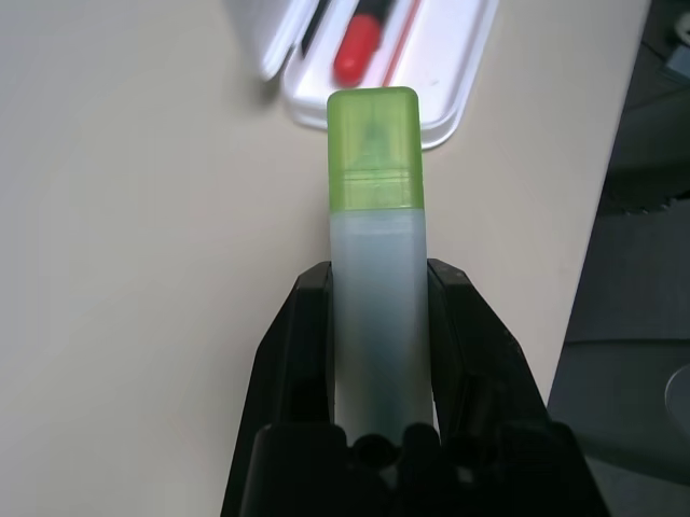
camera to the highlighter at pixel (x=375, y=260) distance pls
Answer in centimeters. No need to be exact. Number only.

10

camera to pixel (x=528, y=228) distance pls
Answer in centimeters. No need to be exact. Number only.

19

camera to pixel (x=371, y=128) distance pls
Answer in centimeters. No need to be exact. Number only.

11

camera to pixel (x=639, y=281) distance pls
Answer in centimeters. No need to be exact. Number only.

82

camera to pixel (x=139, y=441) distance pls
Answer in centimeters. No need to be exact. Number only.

17

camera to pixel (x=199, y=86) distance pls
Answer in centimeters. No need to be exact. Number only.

22

